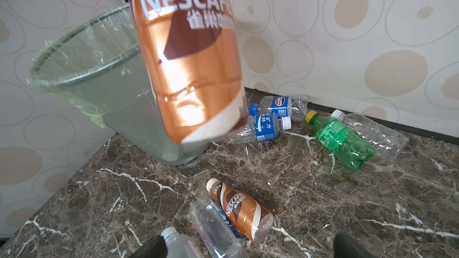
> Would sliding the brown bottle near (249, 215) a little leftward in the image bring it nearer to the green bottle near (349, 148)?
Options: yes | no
no
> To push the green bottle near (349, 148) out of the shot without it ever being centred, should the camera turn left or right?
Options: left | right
left
